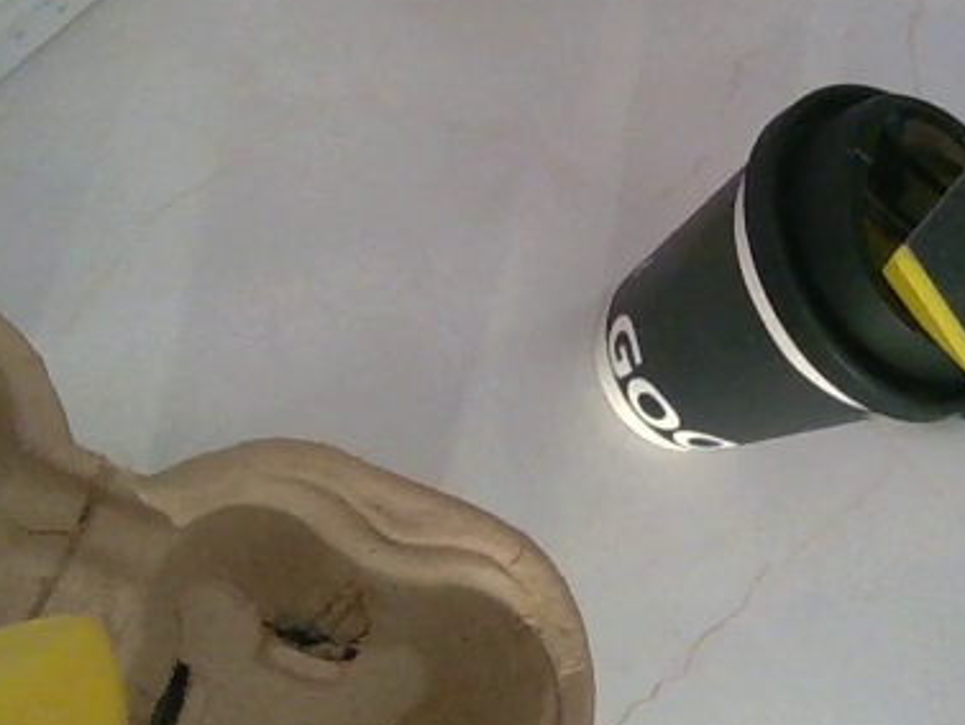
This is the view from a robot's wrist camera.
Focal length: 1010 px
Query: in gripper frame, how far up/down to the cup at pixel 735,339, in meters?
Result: 0.050 m down
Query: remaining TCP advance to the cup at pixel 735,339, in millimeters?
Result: 155 mm
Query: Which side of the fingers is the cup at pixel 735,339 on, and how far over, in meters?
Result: 0.031 m to the right
